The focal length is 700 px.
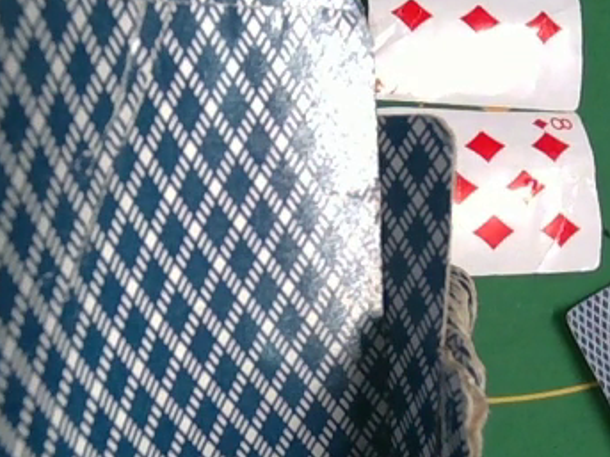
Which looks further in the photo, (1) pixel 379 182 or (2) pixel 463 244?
(2) pixel 463 244

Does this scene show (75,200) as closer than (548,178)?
Yes

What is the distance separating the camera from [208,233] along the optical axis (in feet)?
0.191

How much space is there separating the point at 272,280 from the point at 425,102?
201mm

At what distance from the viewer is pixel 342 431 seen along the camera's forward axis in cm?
6.5

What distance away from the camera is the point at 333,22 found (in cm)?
5.8

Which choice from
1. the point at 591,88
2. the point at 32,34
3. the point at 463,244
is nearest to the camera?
the point at 32,34

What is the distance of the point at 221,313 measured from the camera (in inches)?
2.37

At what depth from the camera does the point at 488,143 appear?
250 millimetres

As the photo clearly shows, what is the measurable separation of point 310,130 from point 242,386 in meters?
0.023

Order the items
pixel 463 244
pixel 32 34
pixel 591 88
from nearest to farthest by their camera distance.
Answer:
pixel 32 34, pixel 463 244, pixel 591 88

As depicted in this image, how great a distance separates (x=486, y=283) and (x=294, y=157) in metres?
0.199

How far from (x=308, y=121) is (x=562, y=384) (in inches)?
8.59

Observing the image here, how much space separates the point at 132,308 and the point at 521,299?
0.702 ft

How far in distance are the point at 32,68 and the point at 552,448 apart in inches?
9.40

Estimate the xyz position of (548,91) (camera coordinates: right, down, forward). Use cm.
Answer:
(9.0, -5.1, 26.0)

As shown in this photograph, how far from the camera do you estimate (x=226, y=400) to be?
61 millimetres

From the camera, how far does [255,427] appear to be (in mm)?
63

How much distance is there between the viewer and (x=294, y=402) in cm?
6.4

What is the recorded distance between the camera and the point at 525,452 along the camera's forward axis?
0.789ft

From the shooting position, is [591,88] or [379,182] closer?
[379,182]

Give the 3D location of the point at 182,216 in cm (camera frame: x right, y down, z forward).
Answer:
(-1.0, -0.1, 5.7)

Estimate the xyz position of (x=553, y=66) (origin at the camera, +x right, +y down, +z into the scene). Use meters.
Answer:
(0.092, -0.060, 0.260)
